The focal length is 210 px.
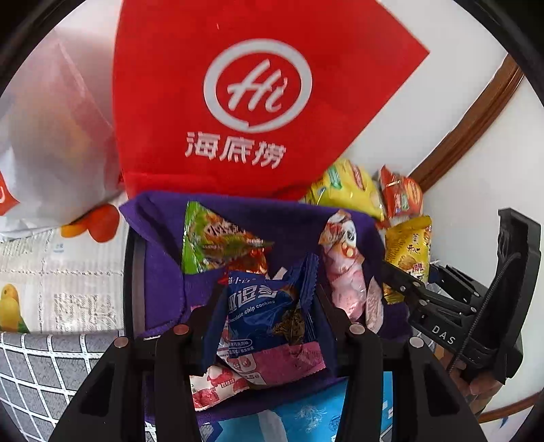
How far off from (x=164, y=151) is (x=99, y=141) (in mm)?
80

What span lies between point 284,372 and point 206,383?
0.197 ft

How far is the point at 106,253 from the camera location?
6.69 inches

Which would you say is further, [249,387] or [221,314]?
[249,387]

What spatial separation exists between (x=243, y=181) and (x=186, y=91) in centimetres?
11.7

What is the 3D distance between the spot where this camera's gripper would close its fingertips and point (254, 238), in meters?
0.07

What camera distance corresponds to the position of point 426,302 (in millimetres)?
112

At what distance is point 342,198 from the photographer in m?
0.30

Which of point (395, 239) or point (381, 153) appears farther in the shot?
point (381, 153)

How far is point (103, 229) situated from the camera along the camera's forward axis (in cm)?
17.9

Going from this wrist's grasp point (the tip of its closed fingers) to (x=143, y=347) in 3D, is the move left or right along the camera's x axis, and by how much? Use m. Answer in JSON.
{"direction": "left", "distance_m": 0.049}

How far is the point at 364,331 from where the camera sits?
6.9cm

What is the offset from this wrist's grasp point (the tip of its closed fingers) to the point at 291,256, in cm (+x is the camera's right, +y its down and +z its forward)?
(2.8, -1.1, 12.0)

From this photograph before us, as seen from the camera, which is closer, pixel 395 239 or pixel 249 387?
pixel 249 387

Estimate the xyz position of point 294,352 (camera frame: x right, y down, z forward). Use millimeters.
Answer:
(20, 87, 140)

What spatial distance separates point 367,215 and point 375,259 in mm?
72

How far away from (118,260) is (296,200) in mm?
227

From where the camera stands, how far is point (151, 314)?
0.16 meters

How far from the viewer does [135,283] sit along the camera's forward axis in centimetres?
15.9

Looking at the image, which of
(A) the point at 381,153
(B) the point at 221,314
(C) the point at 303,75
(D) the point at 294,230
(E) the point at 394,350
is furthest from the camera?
(A) the point at 381,153

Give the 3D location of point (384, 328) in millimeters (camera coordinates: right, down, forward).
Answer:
(168, 133, 249)

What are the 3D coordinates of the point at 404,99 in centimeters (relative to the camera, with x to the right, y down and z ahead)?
(26.7, -27.0, 28.0)

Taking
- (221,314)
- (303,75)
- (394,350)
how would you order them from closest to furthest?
1. (394,350)
2. (221,314)
3. (303,75)

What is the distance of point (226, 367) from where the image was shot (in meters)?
0.14

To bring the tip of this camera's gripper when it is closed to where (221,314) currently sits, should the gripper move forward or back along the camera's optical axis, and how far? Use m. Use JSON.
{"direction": "back", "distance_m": 0.033}

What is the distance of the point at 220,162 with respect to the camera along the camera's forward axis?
0.624 ft

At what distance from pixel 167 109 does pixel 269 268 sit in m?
0.19
